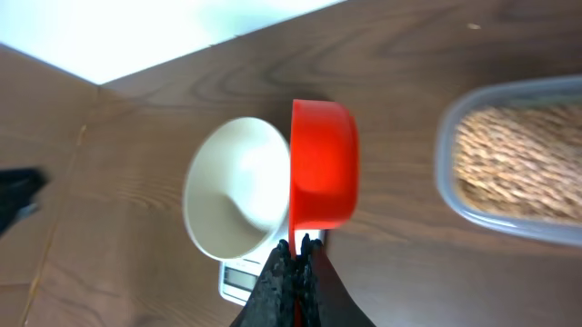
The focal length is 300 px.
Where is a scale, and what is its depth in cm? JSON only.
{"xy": [239, 272], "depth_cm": 40.8}
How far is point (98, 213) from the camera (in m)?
0.713
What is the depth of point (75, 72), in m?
0.855
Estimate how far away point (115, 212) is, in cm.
67.0
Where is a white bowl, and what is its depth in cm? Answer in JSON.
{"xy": [239, 173], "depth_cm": 42.0}
